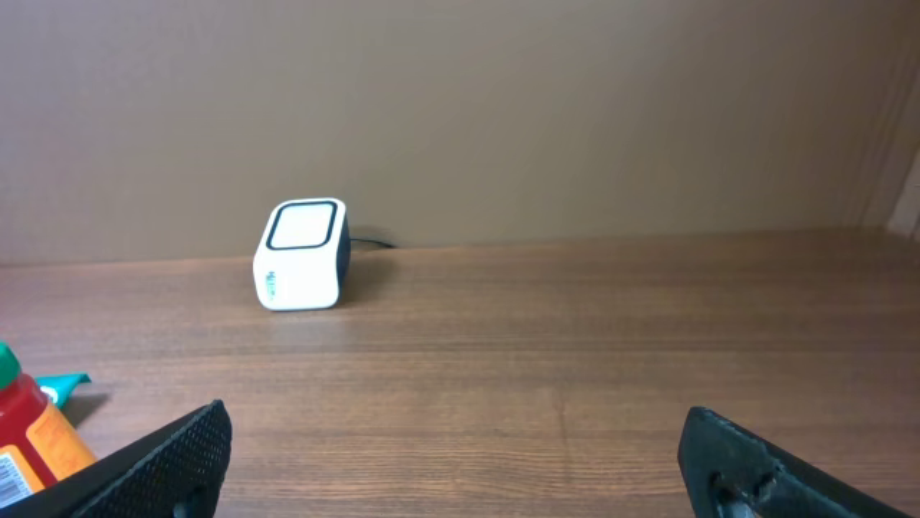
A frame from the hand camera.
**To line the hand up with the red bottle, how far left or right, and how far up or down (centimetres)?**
left: 17.5 cm; down: 8.8 cm

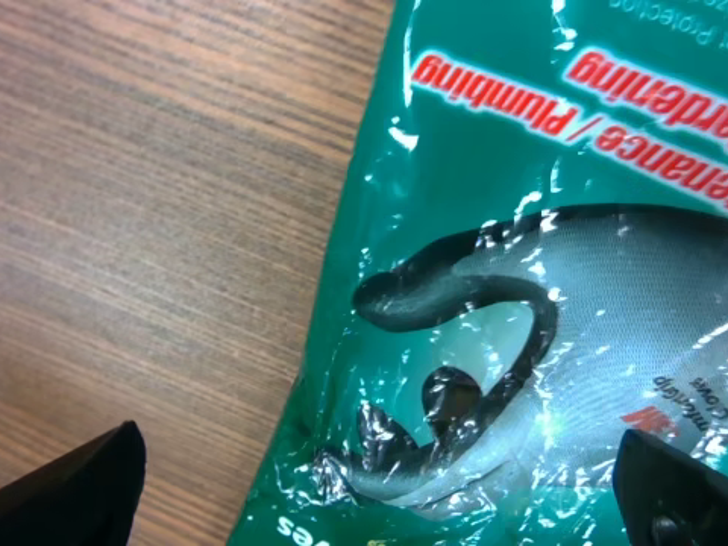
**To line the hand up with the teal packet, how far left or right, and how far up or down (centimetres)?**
right: 4.8 cm; up: 2.4 cm

